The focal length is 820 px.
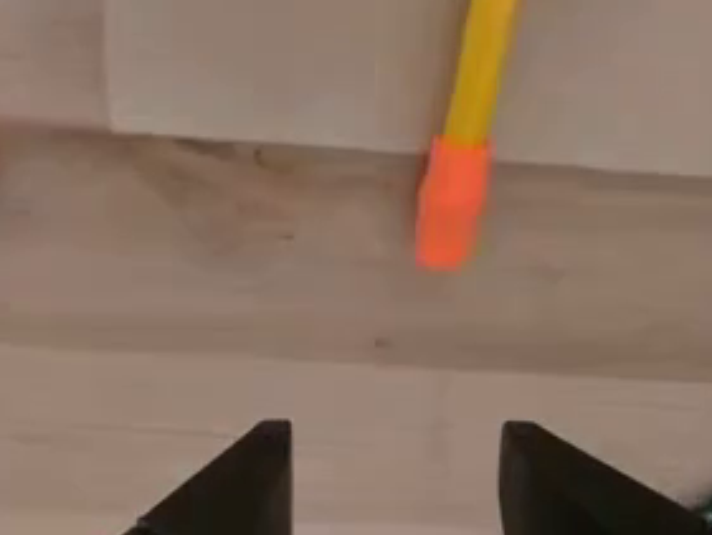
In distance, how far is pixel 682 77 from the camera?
13.7cm

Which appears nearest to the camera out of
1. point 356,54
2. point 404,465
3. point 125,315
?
point 356,54

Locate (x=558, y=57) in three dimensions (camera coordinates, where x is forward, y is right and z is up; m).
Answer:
(0.134, 0.032, 0.033)

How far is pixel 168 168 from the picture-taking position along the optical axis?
0.140m

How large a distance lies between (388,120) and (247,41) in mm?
26

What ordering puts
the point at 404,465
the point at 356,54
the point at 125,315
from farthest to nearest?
1. the point at 404,465
2. the point at 125,315
3. the point at 356,54

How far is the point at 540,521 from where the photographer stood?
0.293ft

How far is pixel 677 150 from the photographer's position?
14.4cm

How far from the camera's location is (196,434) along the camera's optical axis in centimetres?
17.1

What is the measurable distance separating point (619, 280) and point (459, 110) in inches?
1.92

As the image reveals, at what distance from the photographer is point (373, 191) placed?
0.474 feet

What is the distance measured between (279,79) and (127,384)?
70mm

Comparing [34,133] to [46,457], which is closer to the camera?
[34,133]

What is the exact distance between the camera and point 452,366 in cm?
16.5

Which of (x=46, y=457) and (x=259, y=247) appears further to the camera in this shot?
(x=46, y=457)

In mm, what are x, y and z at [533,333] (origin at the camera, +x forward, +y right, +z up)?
(162, 35, -13)

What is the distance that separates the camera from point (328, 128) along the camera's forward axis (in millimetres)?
138

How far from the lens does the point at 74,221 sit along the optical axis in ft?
0.473

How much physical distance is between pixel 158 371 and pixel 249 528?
0.095m

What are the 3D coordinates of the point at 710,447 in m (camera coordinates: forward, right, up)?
(0.180, 0.078, -0.040)

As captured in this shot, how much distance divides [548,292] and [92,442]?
0.099 metres
